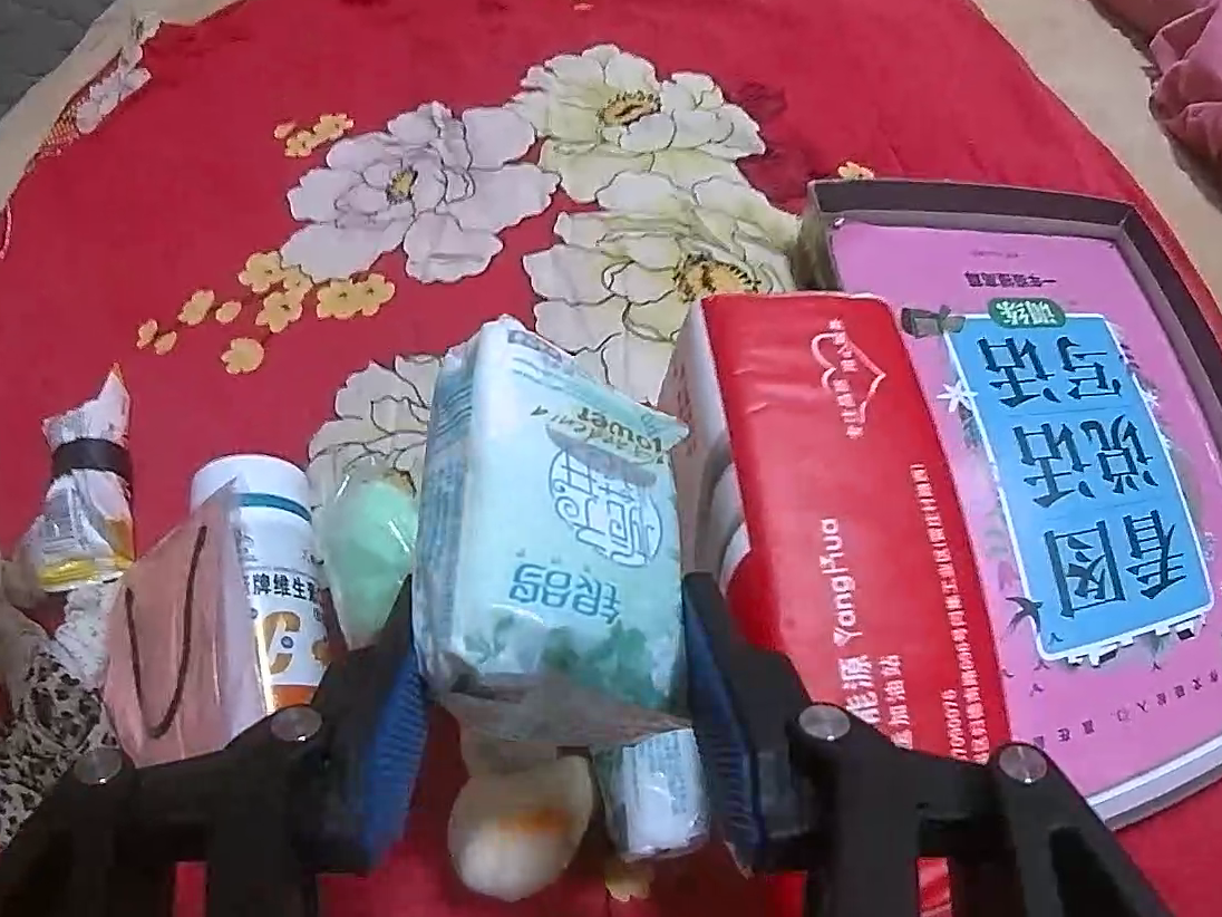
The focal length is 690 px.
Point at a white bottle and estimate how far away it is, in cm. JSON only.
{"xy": [275, 543], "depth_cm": 22.2}
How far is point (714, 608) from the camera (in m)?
0.11
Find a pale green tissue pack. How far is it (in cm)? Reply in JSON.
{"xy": [548, 559], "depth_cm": 10.2}
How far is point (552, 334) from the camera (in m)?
0.30
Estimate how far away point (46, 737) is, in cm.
17.5
